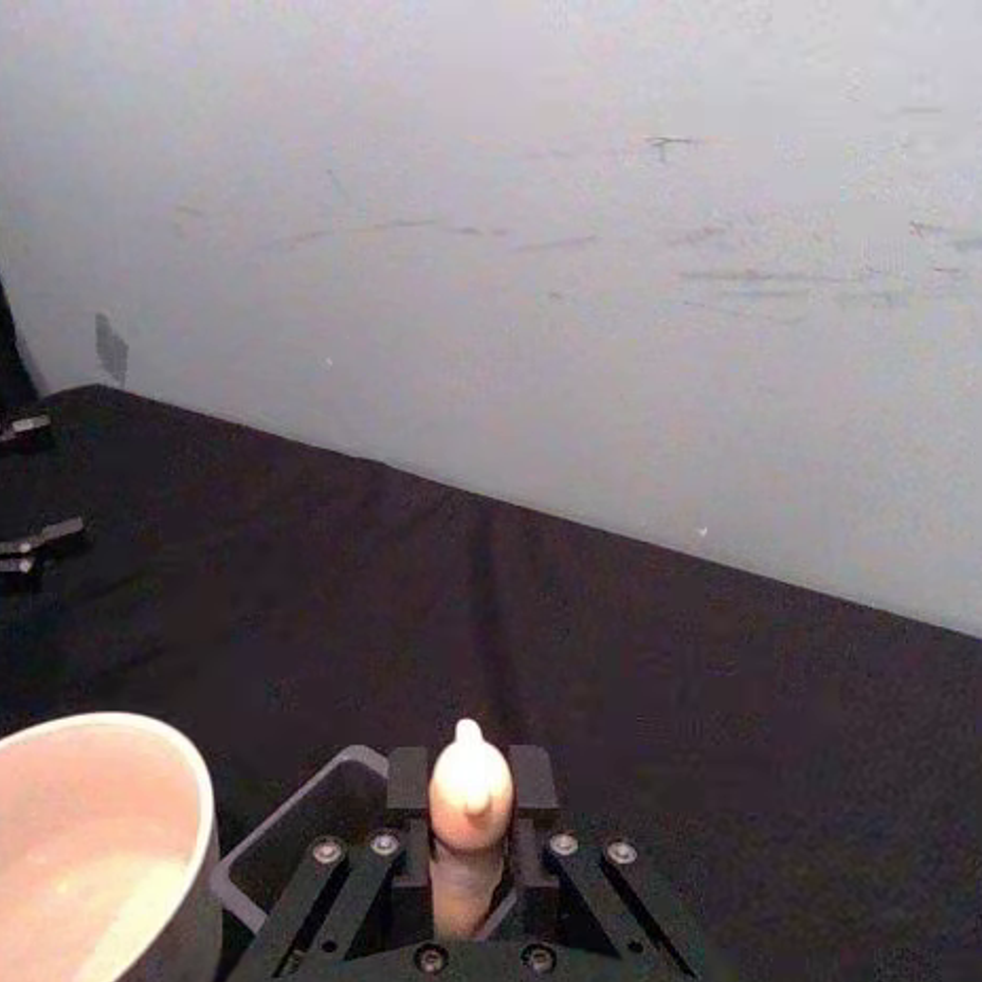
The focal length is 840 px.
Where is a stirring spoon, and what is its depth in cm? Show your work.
Position in the image: (473, 815)
Edge pixels: (430, 828), (506, 828)
Size in the image = 506 - 430 = 76 px
True size: about 1.3 cm
Distance from the camera = focal length * true size / size in the image = 840 * 1.3 / 76 = 14.4 cm
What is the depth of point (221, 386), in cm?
72.8
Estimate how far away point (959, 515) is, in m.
0.37
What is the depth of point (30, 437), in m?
0.43
